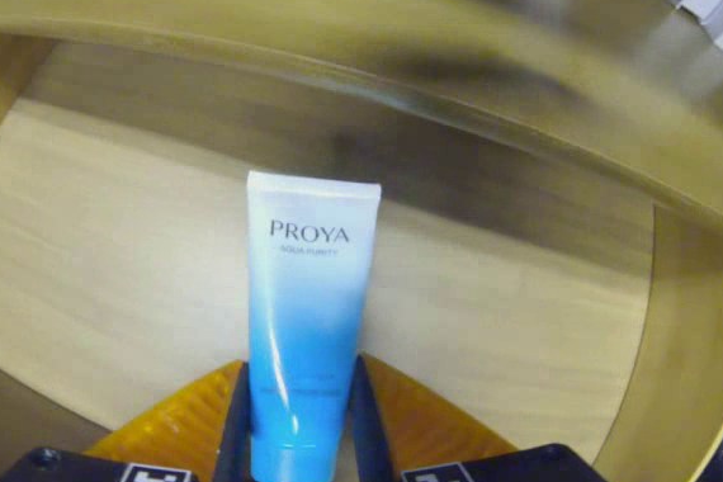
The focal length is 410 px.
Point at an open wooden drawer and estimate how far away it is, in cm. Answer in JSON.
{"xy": [80, 247], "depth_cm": 20.5}
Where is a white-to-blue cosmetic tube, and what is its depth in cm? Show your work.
Location: (306, 311)
Edge pixels: (249, 328), (358, 340)
Size in the image = sqrt((358 - 249)^2 + (340 - 328)^2) = 110 px
Physical size ≈ 3.4 cm
Distance from the camera = focal length * physical size / size in the image = 410 * 3.4 / 110 = 12.7 cm
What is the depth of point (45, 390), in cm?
17.3
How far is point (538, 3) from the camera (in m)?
0.14
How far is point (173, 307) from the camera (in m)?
0.20
